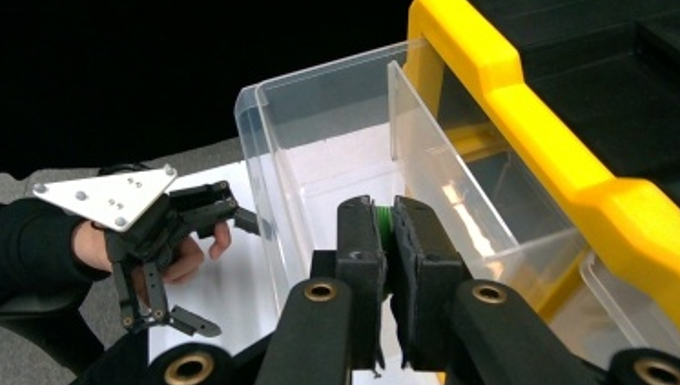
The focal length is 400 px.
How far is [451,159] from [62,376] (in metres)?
1.246

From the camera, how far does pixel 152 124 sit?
117.5 cm

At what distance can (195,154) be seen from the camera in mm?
1343

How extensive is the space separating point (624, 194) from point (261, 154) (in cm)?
13.4

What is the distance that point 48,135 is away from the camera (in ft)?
3.714

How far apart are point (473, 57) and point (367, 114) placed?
7.5 cm

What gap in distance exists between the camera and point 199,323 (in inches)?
12.15

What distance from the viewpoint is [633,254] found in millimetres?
100

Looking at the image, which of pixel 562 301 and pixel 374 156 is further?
pixel 374 156

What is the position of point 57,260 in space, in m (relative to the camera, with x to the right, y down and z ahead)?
(-0.265, 0.063, 0.370)

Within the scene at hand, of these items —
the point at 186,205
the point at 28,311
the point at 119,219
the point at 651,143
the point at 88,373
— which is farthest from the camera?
the point at 88,373

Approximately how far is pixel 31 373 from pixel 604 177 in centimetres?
134.8

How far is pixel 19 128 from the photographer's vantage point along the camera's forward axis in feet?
3.580

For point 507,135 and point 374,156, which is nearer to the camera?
point 507,135

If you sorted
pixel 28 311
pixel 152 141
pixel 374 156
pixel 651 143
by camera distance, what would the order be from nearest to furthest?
1. pixel 651 143
2. pixel 374 156
3. pixel 28 311
4. pixel 152 141

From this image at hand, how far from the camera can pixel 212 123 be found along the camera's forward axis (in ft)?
3.988

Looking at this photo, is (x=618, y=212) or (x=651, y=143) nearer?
(x=618, y=212)

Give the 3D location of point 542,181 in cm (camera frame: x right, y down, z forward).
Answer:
(6.5, -0.3, 12.7)

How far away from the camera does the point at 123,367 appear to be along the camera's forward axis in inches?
18.84

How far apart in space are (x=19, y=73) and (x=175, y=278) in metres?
0.926

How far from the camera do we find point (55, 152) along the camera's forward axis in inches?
46.80

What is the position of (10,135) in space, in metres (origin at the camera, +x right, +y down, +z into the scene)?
(-0.919, -0.157, 1.105)

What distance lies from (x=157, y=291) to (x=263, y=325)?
0.135 m
